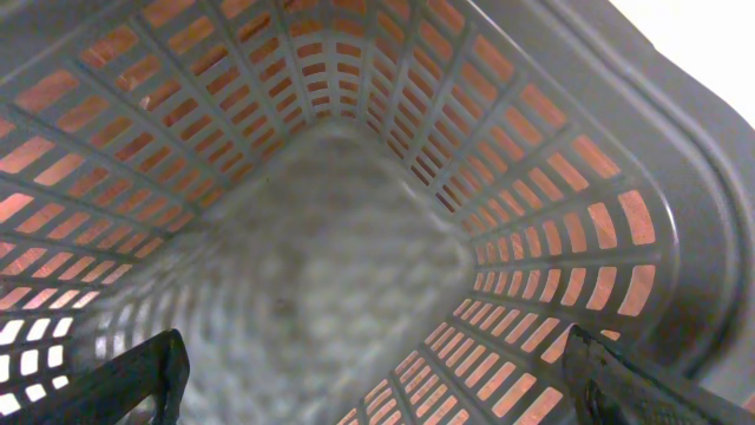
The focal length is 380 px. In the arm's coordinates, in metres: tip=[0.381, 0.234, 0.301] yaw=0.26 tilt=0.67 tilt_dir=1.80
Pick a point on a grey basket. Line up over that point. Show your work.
Grey basket: at (572, 155)
Where the gripper would land: (368, 309)
Error right in the image ≈ 0.101 m
Error up in the image ≈ 0.083 m
Image right, in the arm's axes = (cos(yaw), sin(yaw)) = (cos(0.26), sin(0.26)) = (0.966, 0.257)
Image up, in the arm's axes = (-sin(yaw), cos(yaw)) = (-0.257, 0.966)
Move = error right × image right + error up × image up = 0.101 × (0.966, 0.257) + 0.083 × (-0.257, 0.966) = (0.076, 0.106) m
Target = tip + move = (0.381, 0.234) + (0.076, 0.106) = (0.457, 0.340) m
Distance to move = √(0.076² + 0.106²) = 0.130 m
Lined up before the move (within 0.02 m)? 0.130 ≥ 0.02, so no
